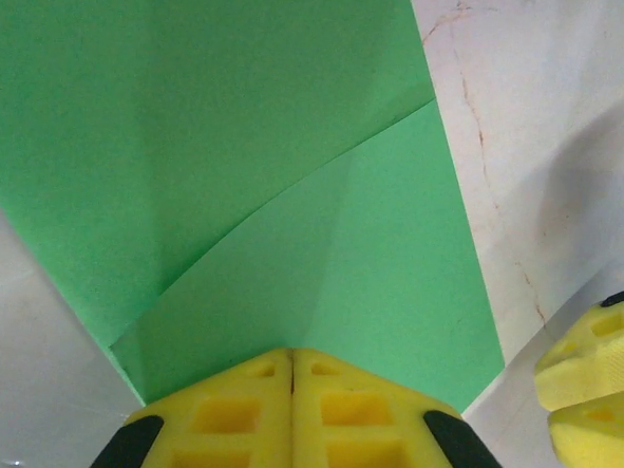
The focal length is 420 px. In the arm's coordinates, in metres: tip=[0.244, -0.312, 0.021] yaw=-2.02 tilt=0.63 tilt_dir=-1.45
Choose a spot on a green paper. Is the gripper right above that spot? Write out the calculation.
Green paper: pixel (134, 105)
Going straight down, the gripper lands at: (283, 362)
Offset right in the image ≈ -0.031 m
Offset up in the image ≈ 0.057 m
Image right, in the arm's axes = (cos(yaw), sin(yaw)) = (cos(-2.02), sin(-2.02)) = (-0.434, -0.901)
Image up, in the arm's axes = (-sin(yaw), cos(yaw)) = (0.901, -0.434)
Move = offset right × image right + offset up × image up = -0.031 × (-0.434, -0.901) + 0.057 × (0.901, -0.434) = (0.065, 0.003) m
Goal = tip + move = (0.244, -0.312) + (0.065, 0.003) = (0.309, -0.309) m
Distance to move = √(0.065² + 0.003²) = 0.065 m
Lined up (within 0.02 m)? 0.065 ≥ 0.02, so no
